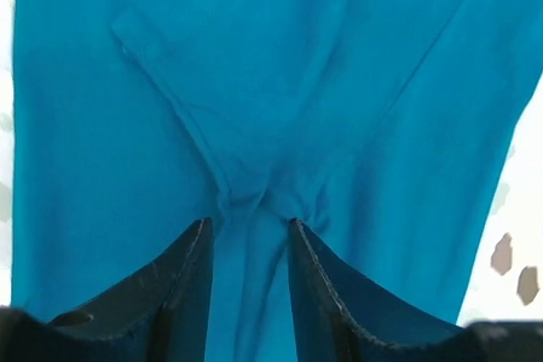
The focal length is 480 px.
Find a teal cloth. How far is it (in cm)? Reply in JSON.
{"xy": [255, 52], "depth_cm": 18.6}
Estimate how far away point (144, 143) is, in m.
0.188
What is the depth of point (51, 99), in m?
0.179
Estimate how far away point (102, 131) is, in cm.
18.4
